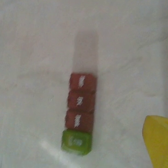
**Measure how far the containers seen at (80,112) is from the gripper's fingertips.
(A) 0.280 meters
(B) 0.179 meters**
B

